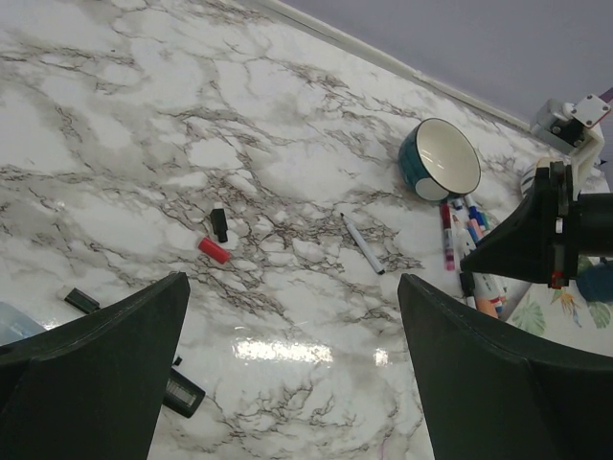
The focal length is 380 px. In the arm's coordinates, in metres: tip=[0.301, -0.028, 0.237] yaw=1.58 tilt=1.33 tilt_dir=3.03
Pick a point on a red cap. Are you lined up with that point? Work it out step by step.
Red cap: pixel (207, 246)
Spot straight below the gripper: (193, 350)
Error right in the picture ≈ 0.000 m
Error up in the picture ≈ 0.097 m
Picture right, in the arm's axes = (cos(yaw), sin(yaw)) = (cos(1.58), sin(1.58)) = (-0.009, 1.000)
Picture up, in the arm's axes = (-sin(yaw), cos(yaw)) = (-1.000, -0.009)
Move = error right · picture right + error up · picture up = 0.000 · (-0.009, 1.000) + 0.097 · (-1.000, -0.009) = (-0.097, -0.001) m
Target = tip + move = (0.301, -0.028) + (-0.097, -0.001) = (0.204, -0.029) m
Length of the move = √((-0.097)² + (-0.001)²) = 0.097 m
Lined up (within 0.02 m)? 0.097 ≥ 0.02, so no
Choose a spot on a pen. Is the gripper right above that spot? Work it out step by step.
Pen: pixel (367, 251)
Spot straight below the gripper: (193, 350)
Error right in the picture ≈ 0.185 m
Error up in the picture ≈ 0.123 m
Picture right, in the arm's axes = (cos(yaw), sin(yaw)) = (cos(1.58), sin(1.58)) = (-0.009, 1.000)
Picture up, in the arm's axes = (-sin(yaw), cos(yaw)) = (-1.000, -0.009)
Move = error right · picture right + error up · picture up = 0.185 · (-0.009, 1.000) + 0.123 · (-1.000, -0.009) = (-0.125, 0.184) m
Target = tip + move = (0.301, -0.028) + (-0.125, 0.184) = (0.176, 0.156) m
Length of the move = √((-0.125)² + 0.184²) = 0.222 m
Lined up (within 0.02 m)? 0.222 ≥ 0.02, so no
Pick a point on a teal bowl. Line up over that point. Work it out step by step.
Teal bowl: pixel (437, 157)
Spot straight below the gripper: (193, 350)
Error right in the picture ≈ 0.270 m
Error up in the picture ≈ 0.253 m
Picture right, in the arm's axes = (cos(yaw), sin(yaw)) = (cos(1.58), sin(1.58)) = (-0.009, 1.000)
Picture up, in the arm's axes = (-sin(yaw), cos(yaw)) = (-1.000, -0.009)
Move = error right · picture right + error up · picture up = 0.270 · (-0.009, 1.000) + 0.253 · (-1.000, -0.009) = (-0.255, 0.268) m
Target = tip + move = (0.301, -0.028) + (-0.255, 0.268) = (0.046, 0.240) m
Length of the move = √((-0.255)² + 0.268²) = 0.370 m
Lined up to begin with (within 0.02 m)? 0.370 ≥ 0.02, so no
